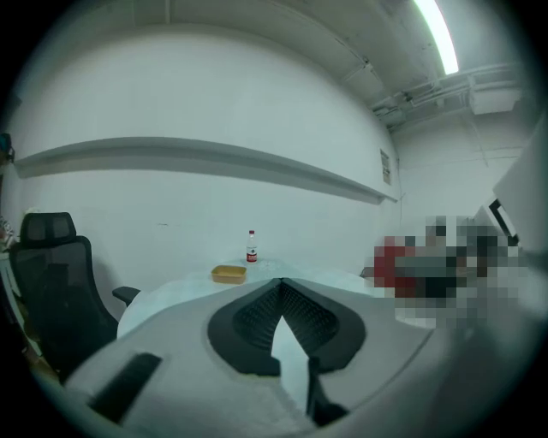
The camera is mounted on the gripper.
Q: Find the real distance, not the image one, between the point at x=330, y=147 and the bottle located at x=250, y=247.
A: 1149 mm
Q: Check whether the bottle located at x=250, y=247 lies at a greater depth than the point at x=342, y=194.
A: no
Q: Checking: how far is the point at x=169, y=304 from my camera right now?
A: 330 mm
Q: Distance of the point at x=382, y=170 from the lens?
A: 1665 mm
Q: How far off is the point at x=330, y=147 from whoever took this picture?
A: 1109 mm
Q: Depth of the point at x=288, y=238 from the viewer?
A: 1094 mm
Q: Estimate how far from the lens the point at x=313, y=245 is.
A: 1216 mm
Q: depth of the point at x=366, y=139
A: 1457 mm
